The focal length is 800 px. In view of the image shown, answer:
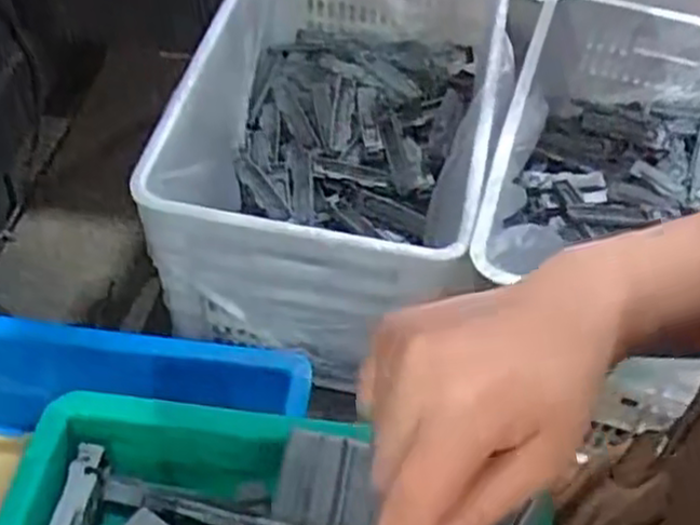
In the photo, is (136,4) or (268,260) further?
(136,4)

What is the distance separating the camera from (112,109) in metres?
1.23

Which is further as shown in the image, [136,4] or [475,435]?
[136,4]

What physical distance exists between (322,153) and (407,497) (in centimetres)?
84.0

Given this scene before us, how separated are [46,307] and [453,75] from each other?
2.219ft

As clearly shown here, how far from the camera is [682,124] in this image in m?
1.11

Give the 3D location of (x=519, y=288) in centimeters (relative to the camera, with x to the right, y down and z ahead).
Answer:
(6.9, 1.1, 32.3)

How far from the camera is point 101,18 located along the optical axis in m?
1.11

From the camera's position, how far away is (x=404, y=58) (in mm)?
1155

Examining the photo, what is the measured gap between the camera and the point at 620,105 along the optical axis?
113.8 cm

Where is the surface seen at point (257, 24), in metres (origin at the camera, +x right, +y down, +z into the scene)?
(-0.131, -0.337, 1.134)

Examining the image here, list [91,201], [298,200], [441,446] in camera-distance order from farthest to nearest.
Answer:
[91,201]
[298,200]
[441,446]

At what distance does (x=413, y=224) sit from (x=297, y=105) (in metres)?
0.25

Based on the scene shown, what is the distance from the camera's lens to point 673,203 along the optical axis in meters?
1.06

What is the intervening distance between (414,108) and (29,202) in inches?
23.28

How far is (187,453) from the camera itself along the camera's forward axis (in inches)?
17.07

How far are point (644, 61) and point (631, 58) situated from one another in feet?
0.07

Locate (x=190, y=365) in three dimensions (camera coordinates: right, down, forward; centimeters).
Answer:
(-15.8, 10.2, 79.6)

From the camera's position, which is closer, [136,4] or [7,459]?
[7,459]

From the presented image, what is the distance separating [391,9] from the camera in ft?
3.65

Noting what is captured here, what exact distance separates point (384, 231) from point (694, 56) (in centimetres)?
49.4

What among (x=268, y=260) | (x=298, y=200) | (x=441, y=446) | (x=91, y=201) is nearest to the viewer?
(x=441, y=446)

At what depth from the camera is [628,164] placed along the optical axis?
3.611ft
